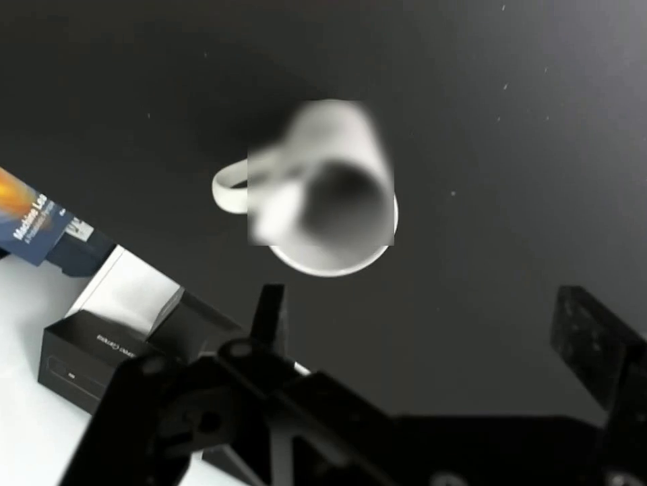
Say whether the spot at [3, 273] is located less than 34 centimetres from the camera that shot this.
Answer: no
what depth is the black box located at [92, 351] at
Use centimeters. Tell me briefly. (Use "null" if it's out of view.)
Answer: 71.1 centimetres or so.
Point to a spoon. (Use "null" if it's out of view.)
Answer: null
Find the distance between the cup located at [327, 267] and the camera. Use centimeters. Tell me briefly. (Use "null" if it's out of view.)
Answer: Approximately 33.0 centimetres.
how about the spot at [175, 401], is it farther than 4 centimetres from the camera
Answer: yes
